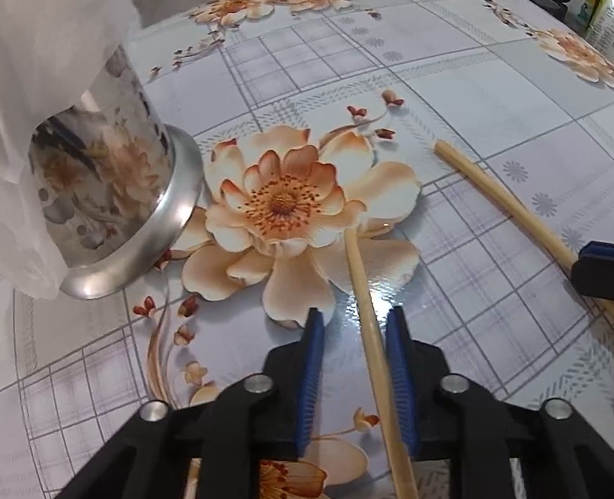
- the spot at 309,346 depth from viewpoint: 9.5 cm
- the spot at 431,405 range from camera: 7.0 cm
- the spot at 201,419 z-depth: 7.3 cm
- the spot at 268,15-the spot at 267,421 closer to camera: The spot at 267,421
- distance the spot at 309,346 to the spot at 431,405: 3.8 cm
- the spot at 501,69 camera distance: 19.4 cm
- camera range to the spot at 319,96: 19.4 cm
